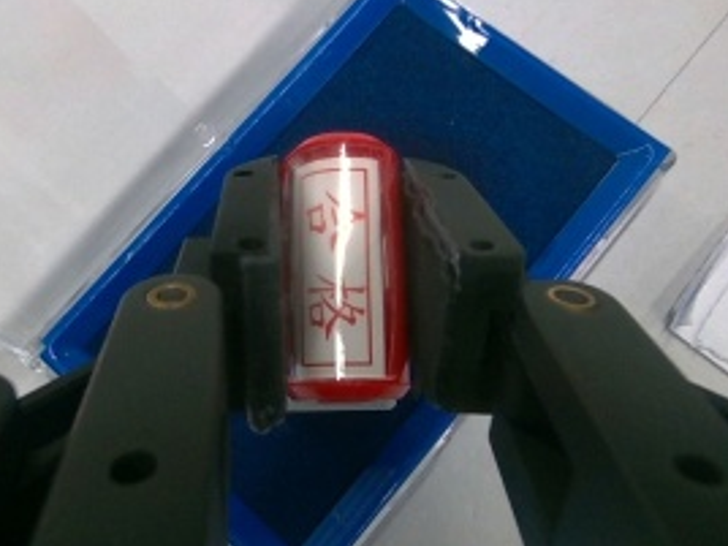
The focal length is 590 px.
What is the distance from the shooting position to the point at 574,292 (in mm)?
85

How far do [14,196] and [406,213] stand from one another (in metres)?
0.112

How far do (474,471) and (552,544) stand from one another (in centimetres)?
7.3

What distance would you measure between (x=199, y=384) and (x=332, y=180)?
2.05 inches

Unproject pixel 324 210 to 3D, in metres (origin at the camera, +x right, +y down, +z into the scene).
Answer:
(-0.007, -0.011, 0.104)

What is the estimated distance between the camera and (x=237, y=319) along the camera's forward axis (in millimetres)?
85

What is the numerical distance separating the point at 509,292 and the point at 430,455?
0.059m

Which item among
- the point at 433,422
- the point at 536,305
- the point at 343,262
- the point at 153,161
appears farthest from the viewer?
the point at 153,161

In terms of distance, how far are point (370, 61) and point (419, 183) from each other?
5.6cm

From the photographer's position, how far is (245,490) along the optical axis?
126 millimetres

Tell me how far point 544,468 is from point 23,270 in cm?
13.7

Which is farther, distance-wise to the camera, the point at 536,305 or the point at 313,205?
the point at 313,205

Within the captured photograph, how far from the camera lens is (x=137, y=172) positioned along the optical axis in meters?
0.155

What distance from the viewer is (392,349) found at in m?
0.102

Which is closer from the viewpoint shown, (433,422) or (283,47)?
(433,422)

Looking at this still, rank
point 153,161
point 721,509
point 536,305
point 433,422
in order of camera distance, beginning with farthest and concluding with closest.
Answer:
point 153,161
point 433,422
point 536,305
point 721,509

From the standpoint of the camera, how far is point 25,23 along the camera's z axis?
162mm

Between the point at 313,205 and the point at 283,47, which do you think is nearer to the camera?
the point at 313,205

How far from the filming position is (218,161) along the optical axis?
0.138 meters

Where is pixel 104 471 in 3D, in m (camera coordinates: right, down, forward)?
(-0.024, 0.018, 0.051)

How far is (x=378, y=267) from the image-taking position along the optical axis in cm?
10.3

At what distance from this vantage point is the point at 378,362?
10.0 cm

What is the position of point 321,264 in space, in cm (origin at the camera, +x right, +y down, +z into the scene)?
(-0.8, -0.1, 10.2)
